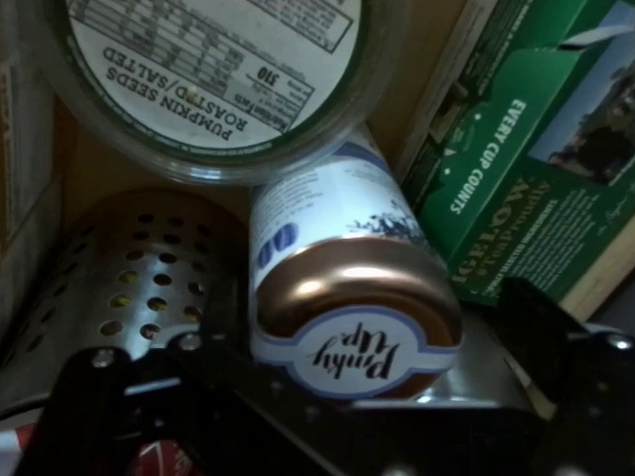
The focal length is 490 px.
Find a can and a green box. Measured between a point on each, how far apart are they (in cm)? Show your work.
Can: at (356, 311), depth ≈ 13.6 cm
Green box: at (558, 139), depth ≈ 16.2 cm
Difference across the image ≈ 9.0 cm
Depth difference = 16.2 - 13.6 = 2.6 cm
Straight-line distance = sqrt(difference across the image^2 + depth difference^2) = sqrt(9.0^2 + 2.6^2) = 9.4 cm
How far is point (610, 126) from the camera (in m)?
0.162
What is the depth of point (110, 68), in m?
0.163
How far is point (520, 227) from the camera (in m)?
0.183
